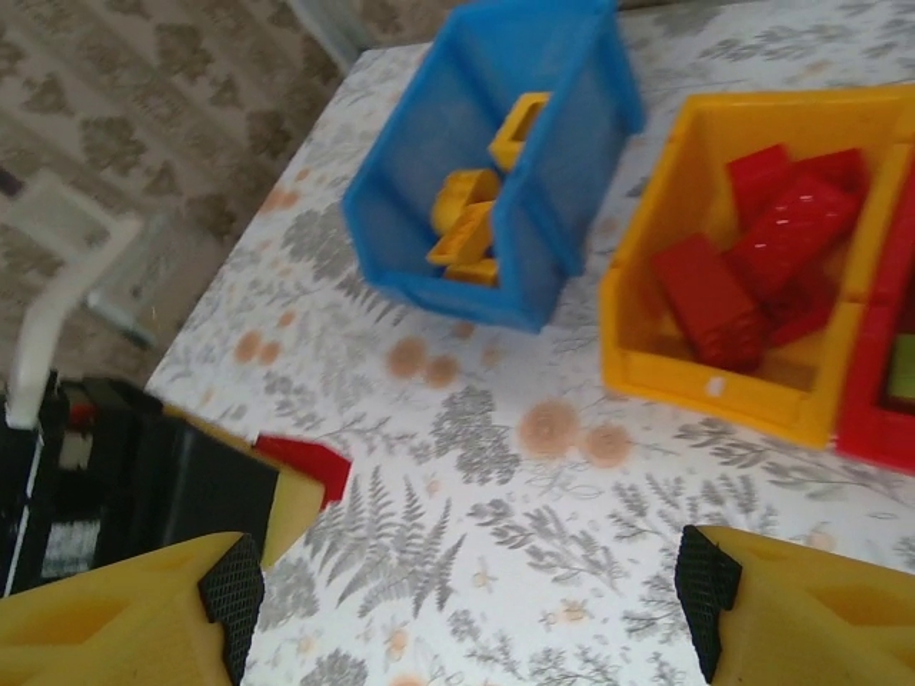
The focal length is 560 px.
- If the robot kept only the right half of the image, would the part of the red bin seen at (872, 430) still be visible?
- yes
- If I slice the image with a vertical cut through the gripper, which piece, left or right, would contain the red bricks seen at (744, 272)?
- right
